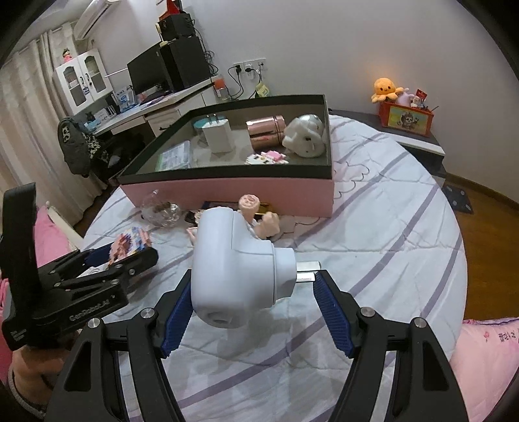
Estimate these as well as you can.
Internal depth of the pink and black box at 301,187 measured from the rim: 5.2cm
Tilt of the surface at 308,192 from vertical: 1°
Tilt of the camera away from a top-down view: 45°
